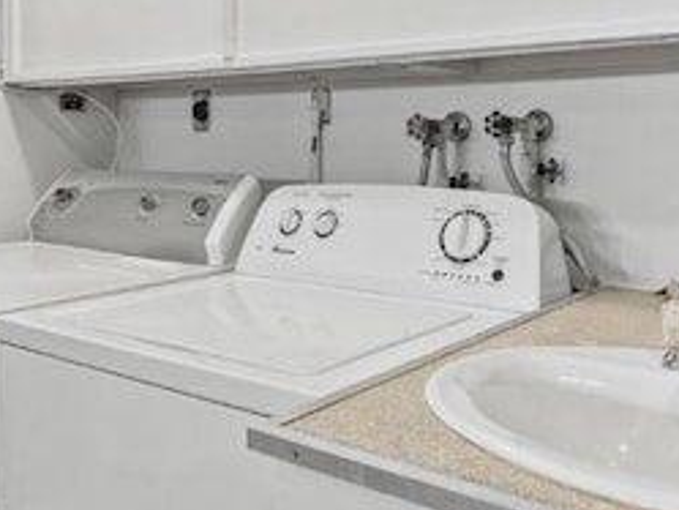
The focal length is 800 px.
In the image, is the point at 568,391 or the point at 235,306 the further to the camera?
the point at 235,306

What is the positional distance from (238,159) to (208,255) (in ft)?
1.68

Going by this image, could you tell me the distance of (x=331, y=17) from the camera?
1.61m

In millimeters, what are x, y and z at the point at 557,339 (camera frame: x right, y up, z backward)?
(344, -125, -1285)

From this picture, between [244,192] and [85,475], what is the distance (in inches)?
32.1

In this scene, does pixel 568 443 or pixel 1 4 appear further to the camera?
pixel 1 4

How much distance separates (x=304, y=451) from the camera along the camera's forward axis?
2.92 ft

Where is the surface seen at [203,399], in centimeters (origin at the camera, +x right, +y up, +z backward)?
(-19, -20, -118)

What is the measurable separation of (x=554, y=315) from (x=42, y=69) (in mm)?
1621

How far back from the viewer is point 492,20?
1383 millimetres

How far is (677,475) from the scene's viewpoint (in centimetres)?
107

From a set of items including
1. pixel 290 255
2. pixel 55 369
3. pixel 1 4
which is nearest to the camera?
pixel 55 369

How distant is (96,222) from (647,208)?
1425mm

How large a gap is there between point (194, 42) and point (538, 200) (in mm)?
885

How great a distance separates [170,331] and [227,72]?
2.34 feet

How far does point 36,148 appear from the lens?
2.52 meters

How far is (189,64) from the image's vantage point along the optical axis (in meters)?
1.87

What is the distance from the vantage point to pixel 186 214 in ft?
6.54

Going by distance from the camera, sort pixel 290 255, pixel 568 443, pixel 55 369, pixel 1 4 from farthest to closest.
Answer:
pixel 1 4, pixel 290 255, pixel 55 369, pixel 568 443

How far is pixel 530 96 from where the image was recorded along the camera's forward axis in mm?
1765

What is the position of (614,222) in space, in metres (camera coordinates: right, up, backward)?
(0.58, 0.08, -1.69)

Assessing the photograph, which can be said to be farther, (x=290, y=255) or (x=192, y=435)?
(x=290, y=255)

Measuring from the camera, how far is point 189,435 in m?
1.20
